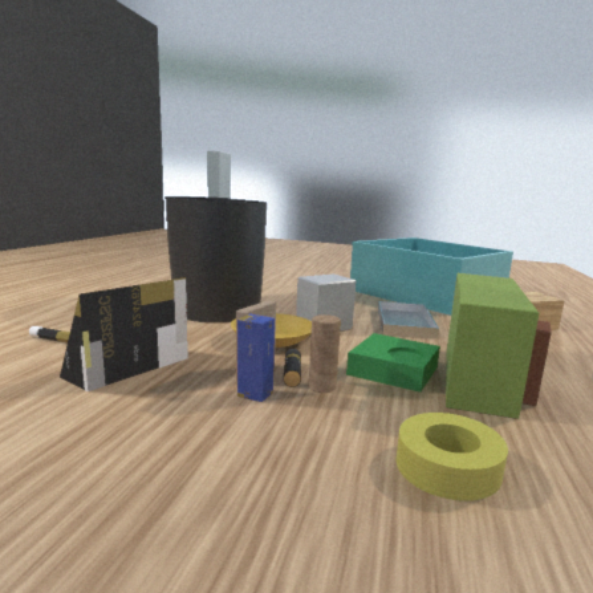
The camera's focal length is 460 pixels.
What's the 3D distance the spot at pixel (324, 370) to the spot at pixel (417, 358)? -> ~0.09m.
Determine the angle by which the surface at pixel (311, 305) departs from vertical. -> ~0 deg.
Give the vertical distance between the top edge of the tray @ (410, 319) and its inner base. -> ~0.01m.
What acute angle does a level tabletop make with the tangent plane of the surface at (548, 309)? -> ~90 deg.
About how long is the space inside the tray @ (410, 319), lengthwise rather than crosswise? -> ~0.10m.
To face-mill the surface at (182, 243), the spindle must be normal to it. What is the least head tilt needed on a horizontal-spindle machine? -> ~2 deg.
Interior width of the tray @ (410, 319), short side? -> ~0.06m.
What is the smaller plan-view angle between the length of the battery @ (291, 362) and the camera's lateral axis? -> ~89 deg.
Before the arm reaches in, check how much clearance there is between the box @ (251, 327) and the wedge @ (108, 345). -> ~0.08m.
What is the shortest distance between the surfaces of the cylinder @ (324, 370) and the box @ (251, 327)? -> ~0.03m.
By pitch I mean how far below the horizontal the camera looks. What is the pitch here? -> ~14 deg.
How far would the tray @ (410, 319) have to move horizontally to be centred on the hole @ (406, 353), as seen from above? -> ~0.17m.
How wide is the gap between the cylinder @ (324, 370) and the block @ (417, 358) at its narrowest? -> ~0.02m.
